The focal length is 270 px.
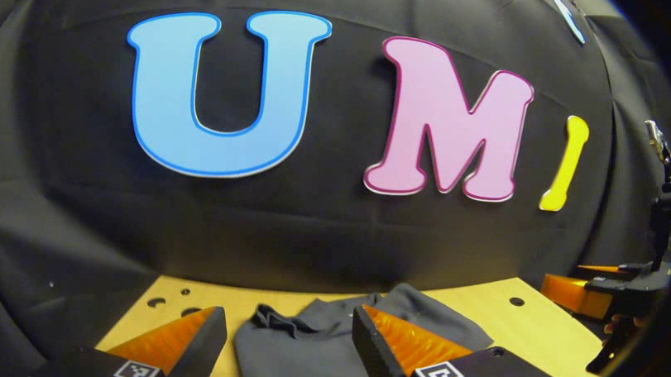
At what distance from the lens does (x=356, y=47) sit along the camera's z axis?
37.0cm

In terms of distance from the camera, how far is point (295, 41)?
34.9 cm

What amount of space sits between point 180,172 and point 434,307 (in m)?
0.603

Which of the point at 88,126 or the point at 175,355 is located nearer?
the point at 175,355

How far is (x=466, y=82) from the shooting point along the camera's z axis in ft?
1.348

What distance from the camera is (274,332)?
1.432 feet

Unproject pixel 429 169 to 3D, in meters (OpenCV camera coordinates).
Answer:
(0.175, -0.039, 0.467)

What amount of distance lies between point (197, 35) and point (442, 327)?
2.575ft

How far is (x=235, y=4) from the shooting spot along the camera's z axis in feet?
1.001

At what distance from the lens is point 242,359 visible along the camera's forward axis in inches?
13.69

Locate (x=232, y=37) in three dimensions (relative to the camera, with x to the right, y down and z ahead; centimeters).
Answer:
(-14.8, -27.1, 32.9)

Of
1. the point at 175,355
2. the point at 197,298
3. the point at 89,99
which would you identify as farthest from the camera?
the point at 197,298

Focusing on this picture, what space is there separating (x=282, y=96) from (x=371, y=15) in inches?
8.81

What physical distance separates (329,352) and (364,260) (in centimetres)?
22.6

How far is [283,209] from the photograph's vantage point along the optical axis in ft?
1.509

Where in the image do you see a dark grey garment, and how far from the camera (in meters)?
[309,353], 0.394 meters

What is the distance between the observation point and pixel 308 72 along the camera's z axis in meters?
0.373

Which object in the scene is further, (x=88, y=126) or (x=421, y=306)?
(x=421, y=306)
